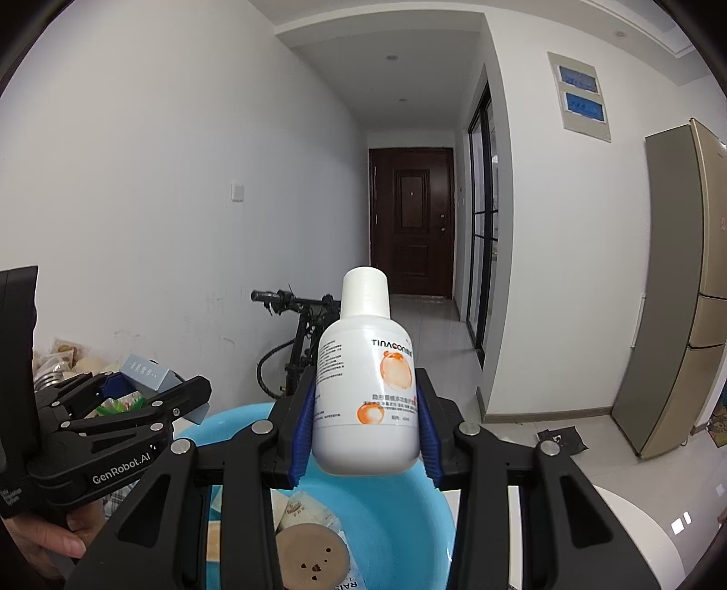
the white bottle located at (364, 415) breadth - 3.5 cm
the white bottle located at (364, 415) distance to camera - 8.3 cm
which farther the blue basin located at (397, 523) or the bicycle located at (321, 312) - the bicycle
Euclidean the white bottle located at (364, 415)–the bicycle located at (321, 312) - 103.0 cm
